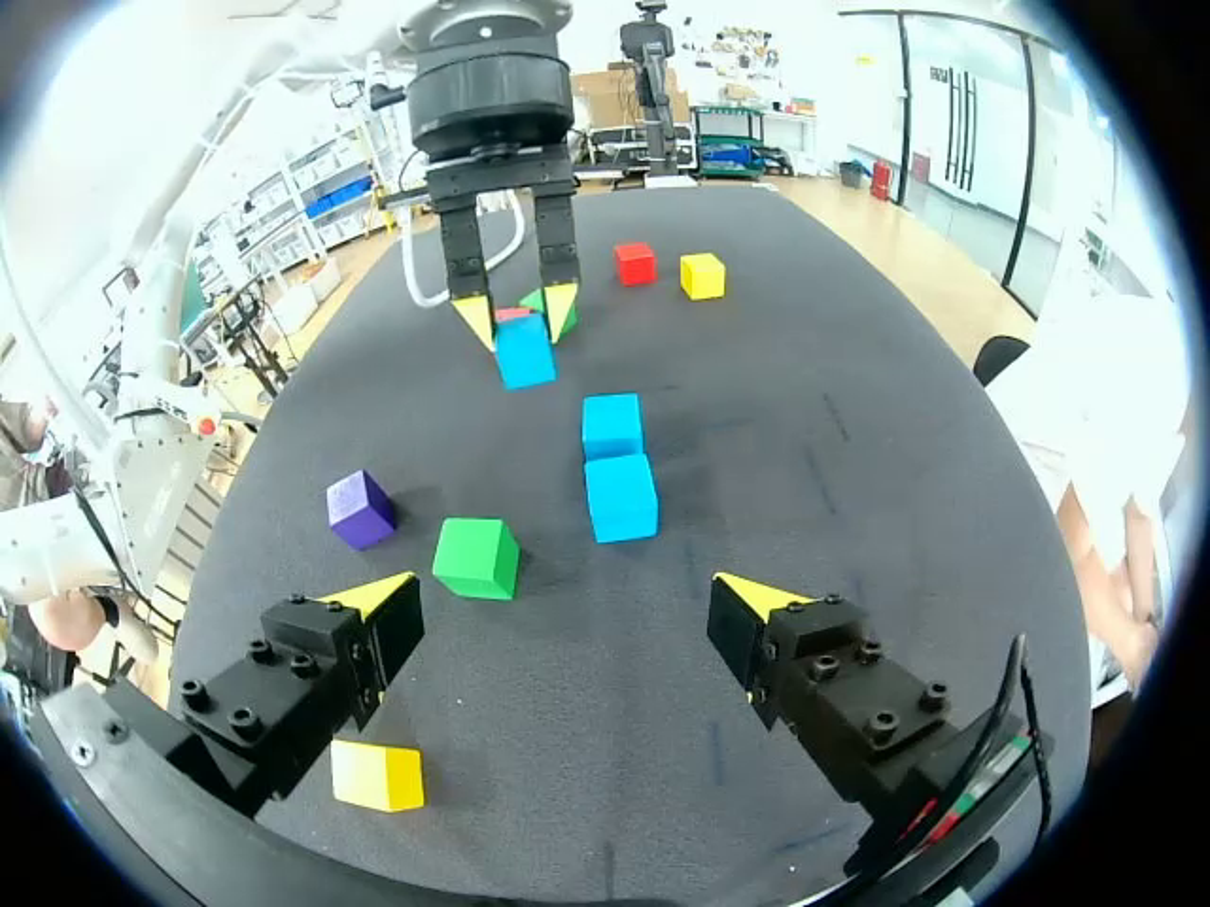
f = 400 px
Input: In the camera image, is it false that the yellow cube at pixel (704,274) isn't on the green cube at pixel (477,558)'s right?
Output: yes
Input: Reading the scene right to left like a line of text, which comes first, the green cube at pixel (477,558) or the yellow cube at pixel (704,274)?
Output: the yellow cube
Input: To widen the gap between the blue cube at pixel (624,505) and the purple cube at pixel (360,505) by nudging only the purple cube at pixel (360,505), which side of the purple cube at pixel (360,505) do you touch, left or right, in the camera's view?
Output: right
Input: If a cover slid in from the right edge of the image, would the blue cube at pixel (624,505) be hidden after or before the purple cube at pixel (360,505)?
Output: before
